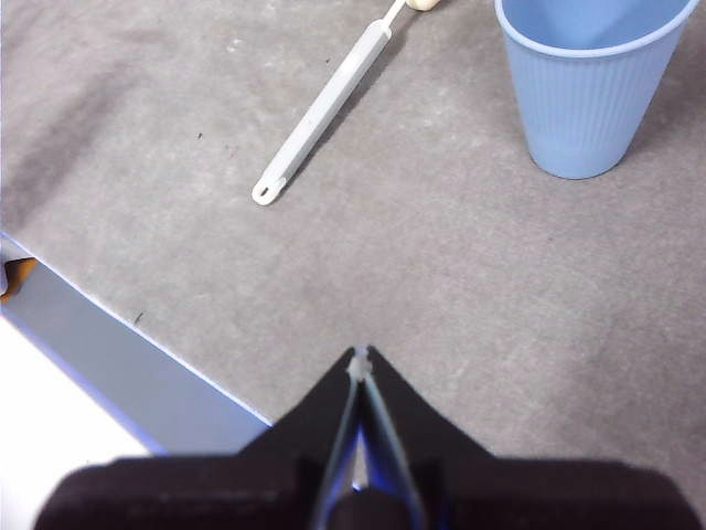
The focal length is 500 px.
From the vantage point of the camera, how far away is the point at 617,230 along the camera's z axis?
0.277m

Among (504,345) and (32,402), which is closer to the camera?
(504,345)

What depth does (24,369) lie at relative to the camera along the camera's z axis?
1.212 ft

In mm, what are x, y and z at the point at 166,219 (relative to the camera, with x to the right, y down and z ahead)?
(-151, -34, 386)

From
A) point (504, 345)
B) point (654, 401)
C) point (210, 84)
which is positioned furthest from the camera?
point (210, 84)

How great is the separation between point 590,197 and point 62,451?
0.370 metres

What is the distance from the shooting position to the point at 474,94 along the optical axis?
348 mm

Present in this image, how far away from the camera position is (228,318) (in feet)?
1.083

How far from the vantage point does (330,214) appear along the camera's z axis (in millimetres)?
341

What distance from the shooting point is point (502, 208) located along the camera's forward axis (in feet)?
0.996

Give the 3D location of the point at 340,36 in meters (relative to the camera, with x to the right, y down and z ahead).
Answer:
(-0.018, -0.188, 0.415)

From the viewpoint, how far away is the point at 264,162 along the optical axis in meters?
0.381

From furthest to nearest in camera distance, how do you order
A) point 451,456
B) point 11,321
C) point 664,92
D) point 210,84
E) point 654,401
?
point 210,84, point 11,321, point 664,92, point 654,401, point 451,456

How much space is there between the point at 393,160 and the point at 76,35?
427 millimetres

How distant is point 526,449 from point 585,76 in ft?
0.577

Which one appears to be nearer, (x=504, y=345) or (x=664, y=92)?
(x=504, y=345)

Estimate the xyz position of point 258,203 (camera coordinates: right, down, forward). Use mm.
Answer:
(-76, -44, 365)

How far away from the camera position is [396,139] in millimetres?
352

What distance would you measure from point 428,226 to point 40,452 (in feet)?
0.983

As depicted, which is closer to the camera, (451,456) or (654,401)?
(451,456)

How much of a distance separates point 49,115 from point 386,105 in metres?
0.353

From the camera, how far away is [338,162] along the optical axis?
1.178 ft

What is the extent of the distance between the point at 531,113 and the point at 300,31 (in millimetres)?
253
